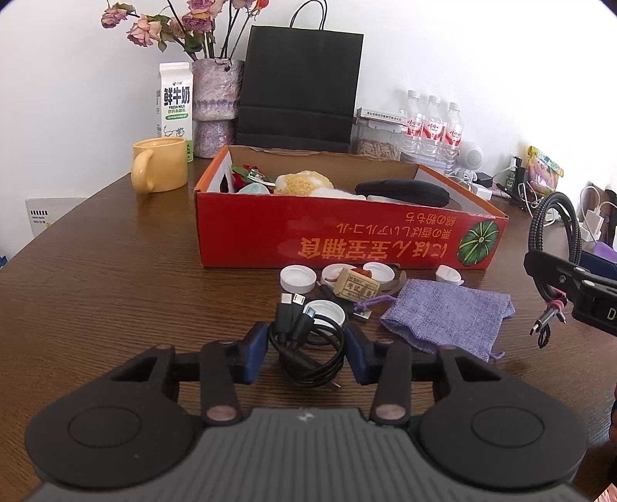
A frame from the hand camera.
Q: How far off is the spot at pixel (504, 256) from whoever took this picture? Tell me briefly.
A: Relative to the camera, the spot at pixel (504, 256) sits at a depth of 353 millimeters.
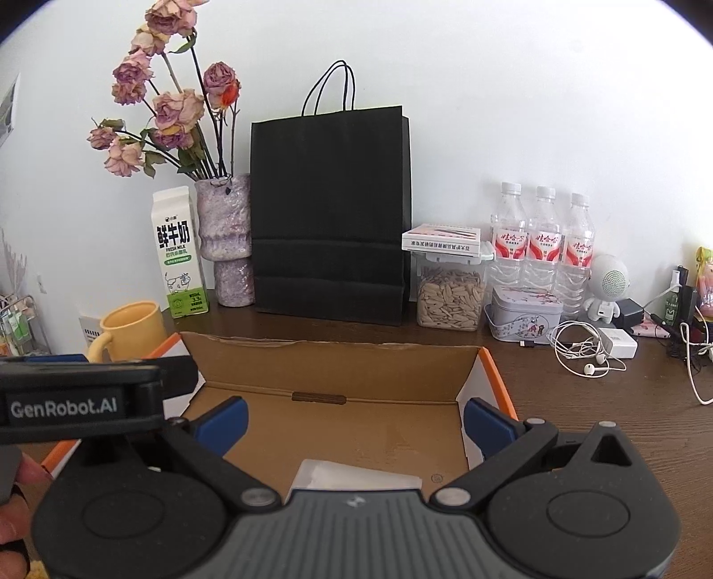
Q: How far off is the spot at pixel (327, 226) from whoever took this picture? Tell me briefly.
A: Relative to the camera, the spot at pixel (327, 226) sits at a depth of 482 millimeters.
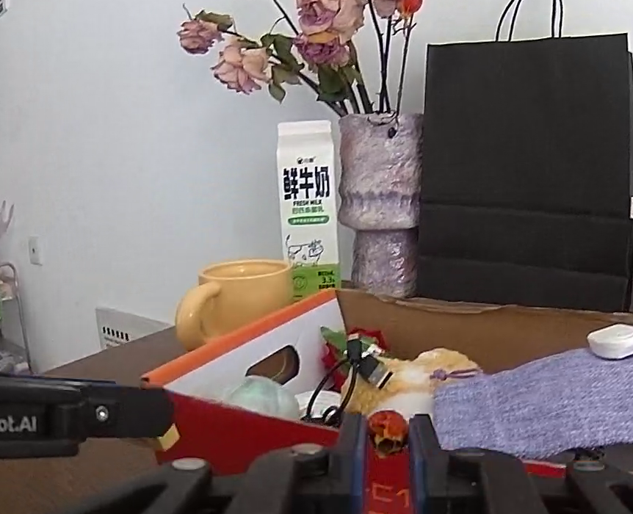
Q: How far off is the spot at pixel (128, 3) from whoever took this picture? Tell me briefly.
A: Relative to the camera, the spot at pixel (128, 3) sits at a depth of 1136 millimeters.
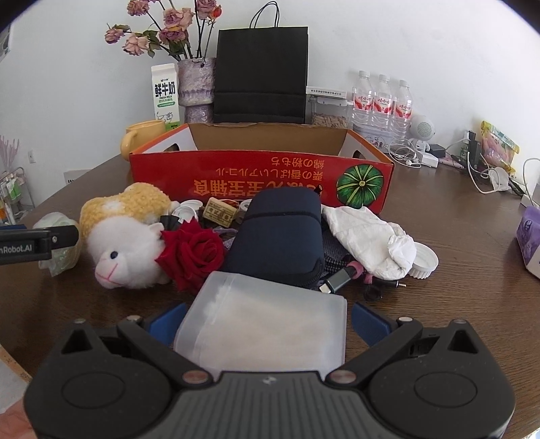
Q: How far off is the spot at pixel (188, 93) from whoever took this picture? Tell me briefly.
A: Relative to the camera, the spot at pixel (188, 93) sits at a depth of 596 millimeters.
